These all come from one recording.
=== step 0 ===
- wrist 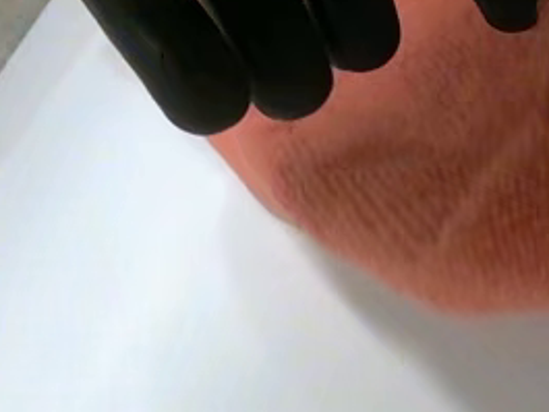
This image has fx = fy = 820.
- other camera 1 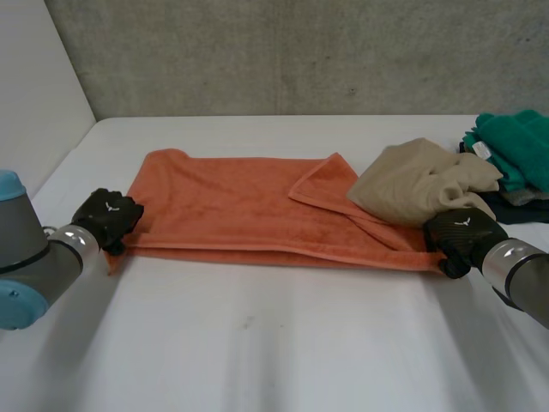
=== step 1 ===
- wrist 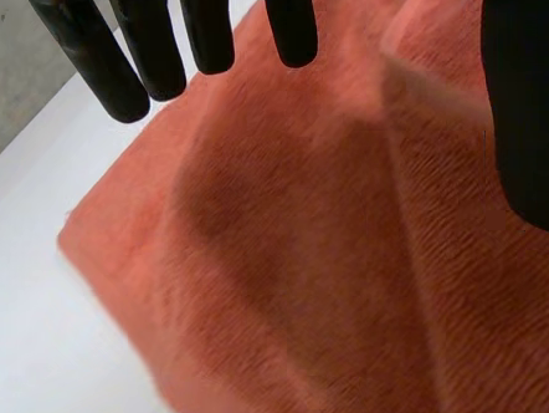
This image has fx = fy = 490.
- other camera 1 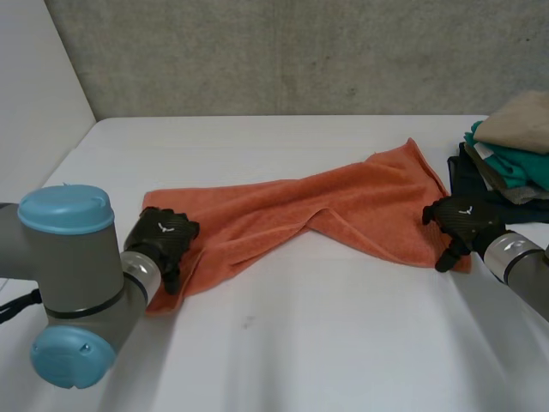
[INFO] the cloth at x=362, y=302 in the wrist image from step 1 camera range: 0.157 m.
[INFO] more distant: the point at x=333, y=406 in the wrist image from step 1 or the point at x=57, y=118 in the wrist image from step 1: The point at x=57, y=118 in the wrist image from step 1.
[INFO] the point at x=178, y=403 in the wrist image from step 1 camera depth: 0.181 m.
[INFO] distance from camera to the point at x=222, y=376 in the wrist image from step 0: 0.206 m.
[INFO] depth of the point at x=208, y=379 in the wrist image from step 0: 0.210 m.
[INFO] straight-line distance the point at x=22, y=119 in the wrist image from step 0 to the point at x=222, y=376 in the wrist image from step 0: 0.317 m.
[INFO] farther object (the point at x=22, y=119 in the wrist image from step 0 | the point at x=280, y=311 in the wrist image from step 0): The point at x=22, y=119 in the wrist image from step 0.
